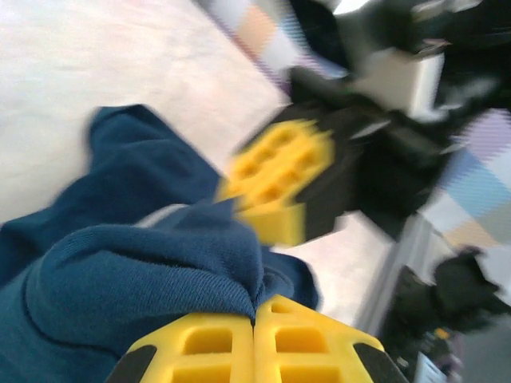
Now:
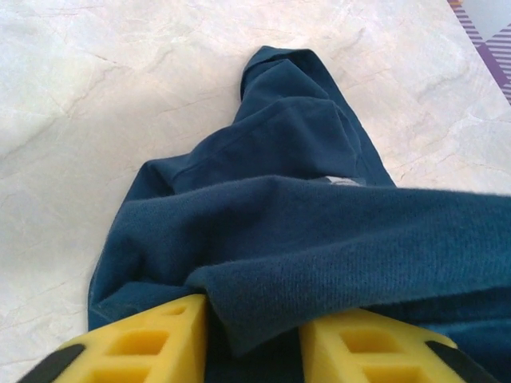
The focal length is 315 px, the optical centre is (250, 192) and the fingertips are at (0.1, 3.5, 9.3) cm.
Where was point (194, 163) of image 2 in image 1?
[55, 213]
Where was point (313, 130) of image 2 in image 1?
[159, 165]
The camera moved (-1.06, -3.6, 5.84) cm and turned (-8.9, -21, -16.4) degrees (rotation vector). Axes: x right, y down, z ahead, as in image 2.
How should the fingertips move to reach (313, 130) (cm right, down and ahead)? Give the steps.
Same point in image 1: (159, 165)
Lens distortion: small
Without the rotation = (159, 165) rotated by (8.9, 21, 16.4) degrees = (293, 108)
Parallax in y = 108 - 130 = -22 px
Pixels from centre = 108 - 192 = -84 px
Depth = (focal length × move down - pixels from centre × move ahead) / parallax = (315 × (-3.6) - (-84) × 5.84) / (-22) = (-1134 - (-490.56)) / (-22) = -643.44 / (-22) = 29.2 cm
Right of the camera = (x - centre x) × depth / focal length = (313 - 250) × 29.2 / 315 = 5.8 cm
Down from the camera = (y - centre y) × depth / focal length = (130 - 192) × 29.2 / 315 = -5.7 cm
From the fingertips = (right, down, depth) - fingertips = (5.8, -5.7, 29.2) - (0.1, 3.5, 9.3) = (5.7, -9.2, 19.9) cm
Between the fingers? no
